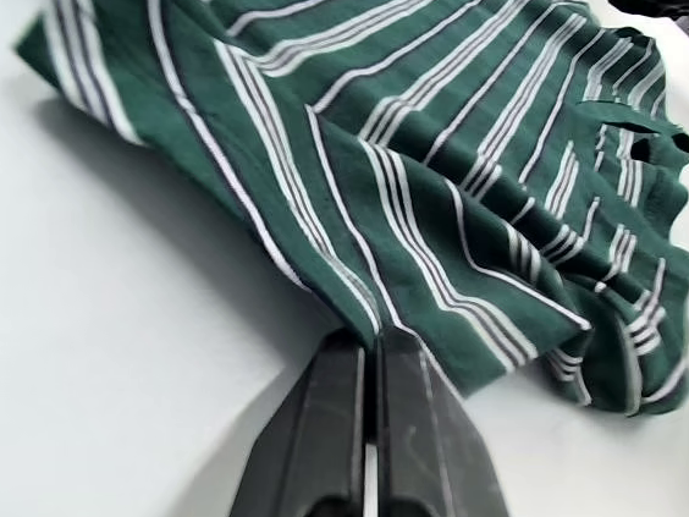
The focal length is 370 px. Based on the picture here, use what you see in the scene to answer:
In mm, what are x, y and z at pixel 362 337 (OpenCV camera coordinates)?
(4, 17, 80)

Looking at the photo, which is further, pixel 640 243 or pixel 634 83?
pixel 634 83

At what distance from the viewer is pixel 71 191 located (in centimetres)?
9.8

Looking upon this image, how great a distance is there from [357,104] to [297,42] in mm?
31

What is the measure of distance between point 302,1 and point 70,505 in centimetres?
17.3

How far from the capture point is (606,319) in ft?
0.398

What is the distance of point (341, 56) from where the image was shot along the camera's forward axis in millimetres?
155

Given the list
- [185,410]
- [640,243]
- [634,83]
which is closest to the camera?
[185,410]

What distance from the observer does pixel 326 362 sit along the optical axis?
0.073 metres

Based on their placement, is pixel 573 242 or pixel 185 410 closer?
pixel 185 410

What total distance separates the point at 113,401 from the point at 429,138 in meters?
0.127

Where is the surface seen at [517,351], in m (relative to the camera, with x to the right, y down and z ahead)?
(0.051, 0.027, 0.105)

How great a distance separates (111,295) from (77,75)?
5.1 cm

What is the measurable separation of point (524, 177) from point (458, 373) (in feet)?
0.369

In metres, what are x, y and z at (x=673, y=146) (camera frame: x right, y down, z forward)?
(0.213, -0.073, 0.239)

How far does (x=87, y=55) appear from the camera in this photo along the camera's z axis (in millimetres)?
93

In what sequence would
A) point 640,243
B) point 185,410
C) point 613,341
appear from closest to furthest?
point 185,410, point 613,341, point 640,243

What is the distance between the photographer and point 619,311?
4.77 inches

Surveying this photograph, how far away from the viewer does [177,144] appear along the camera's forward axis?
0.093m

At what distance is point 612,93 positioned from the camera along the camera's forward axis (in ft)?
0.881

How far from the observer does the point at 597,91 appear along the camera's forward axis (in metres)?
0.260

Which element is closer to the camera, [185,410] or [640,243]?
[185,410]

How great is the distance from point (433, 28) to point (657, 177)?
5.74 inches
